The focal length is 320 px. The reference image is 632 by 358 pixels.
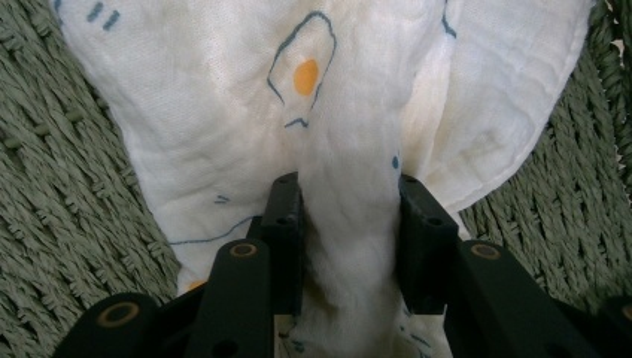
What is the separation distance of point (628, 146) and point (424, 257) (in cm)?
10.6

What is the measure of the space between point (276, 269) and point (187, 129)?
43 millimetres

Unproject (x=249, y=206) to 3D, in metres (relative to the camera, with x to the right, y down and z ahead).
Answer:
(-0.019, 0.008, 0.095)

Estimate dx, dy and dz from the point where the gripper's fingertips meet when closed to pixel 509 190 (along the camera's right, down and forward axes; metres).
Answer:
(0.064, -0.003, 0.009)

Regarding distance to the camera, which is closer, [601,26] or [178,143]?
[178,143]

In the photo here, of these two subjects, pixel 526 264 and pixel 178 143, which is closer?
pixel 178 143

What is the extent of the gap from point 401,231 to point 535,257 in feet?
0.267

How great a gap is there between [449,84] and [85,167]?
117 millimetres

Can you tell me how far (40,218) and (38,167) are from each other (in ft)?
0.057

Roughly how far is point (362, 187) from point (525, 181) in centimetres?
7.8

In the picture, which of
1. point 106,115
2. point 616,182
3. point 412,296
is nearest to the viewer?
point 412,296

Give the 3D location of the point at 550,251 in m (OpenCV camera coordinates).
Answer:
(0.095, 0.029, 0.130)

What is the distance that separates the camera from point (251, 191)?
94mm

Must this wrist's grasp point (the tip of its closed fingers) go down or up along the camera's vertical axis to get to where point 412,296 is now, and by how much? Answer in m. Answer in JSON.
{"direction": "down", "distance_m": 0.022}

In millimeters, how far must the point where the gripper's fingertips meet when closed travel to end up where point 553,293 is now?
101

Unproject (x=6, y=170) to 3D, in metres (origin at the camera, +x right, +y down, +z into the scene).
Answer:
(-0.099, -0.003, 0.103)

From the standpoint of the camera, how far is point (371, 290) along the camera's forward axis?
3.41 inches

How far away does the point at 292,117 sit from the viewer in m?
0.091

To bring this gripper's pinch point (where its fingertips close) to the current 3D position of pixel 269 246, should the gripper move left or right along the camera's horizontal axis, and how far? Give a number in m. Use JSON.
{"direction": "left", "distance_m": 0.021}

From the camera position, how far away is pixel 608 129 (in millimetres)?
120

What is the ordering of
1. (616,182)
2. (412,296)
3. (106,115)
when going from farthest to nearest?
(616,182), (106,115), (412,296)

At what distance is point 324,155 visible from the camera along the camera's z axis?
84 mm

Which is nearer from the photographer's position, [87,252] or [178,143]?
[178,143]

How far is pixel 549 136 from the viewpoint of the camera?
11.9 centimetres

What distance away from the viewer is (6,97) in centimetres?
9.9

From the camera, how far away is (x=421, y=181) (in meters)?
0.097

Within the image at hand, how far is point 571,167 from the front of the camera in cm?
12.3
